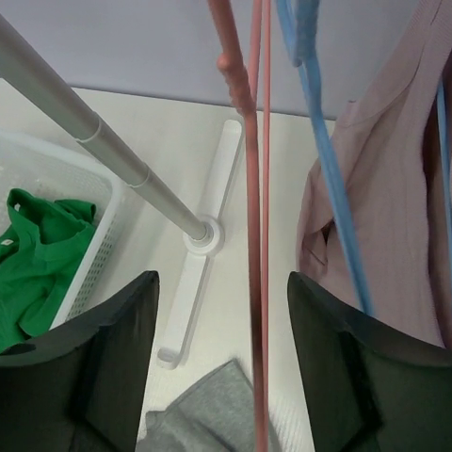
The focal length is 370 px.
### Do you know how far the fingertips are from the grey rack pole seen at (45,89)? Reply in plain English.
From the end effector fingertips to the grey rack pole seen at (45,89) it is 5.1 in.

